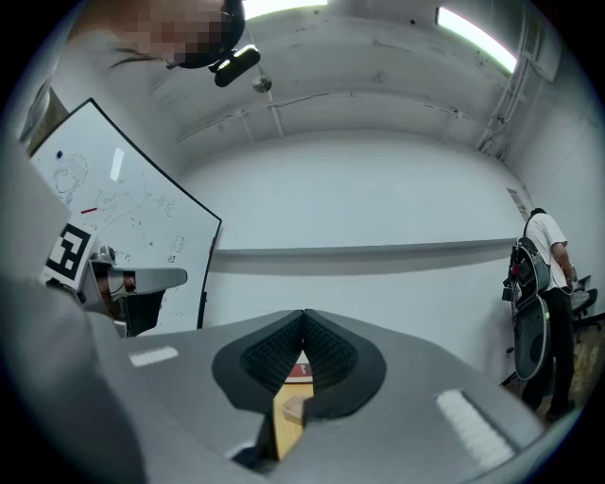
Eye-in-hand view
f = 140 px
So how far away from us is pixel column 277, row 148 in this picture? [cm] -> 151 centimetres
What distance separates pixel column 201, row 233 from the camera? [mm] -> 854 millimetres
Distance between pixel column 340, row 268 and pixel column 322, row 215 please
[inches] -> 16 inches
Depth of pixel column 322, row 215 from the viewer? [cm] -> 99 centimetres
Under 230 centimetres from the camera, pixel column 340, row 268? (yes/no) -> Yes
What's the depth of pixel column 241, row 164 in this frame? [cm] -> 149 centimetres
